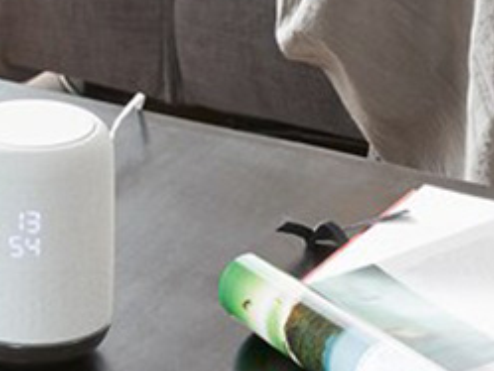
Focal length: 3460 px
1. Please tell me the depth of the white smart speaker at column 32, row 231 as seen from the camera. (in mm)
2237 millimeters
